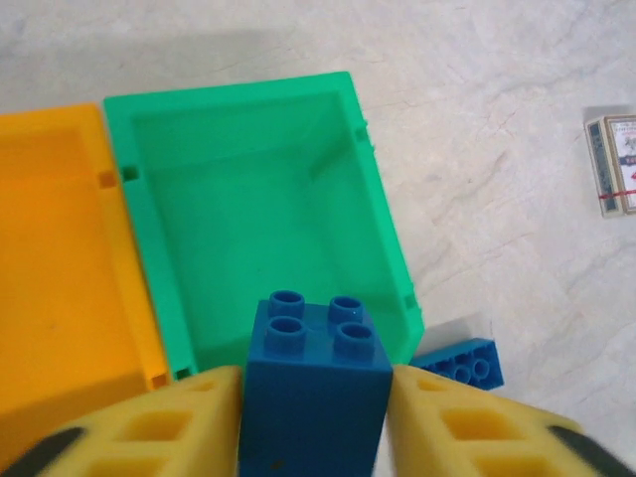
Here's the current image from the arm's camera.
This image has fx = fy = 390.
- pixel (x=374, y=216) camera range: 199 mm
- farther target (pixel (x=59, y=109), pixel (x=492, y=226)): pixel (x=492, y=226)
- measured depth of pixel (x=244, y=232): 253 mm
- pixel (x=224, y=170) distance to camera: 254 mm
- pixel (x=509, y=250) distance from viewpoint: 315 mm
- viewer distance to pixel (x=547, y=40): 353 mm
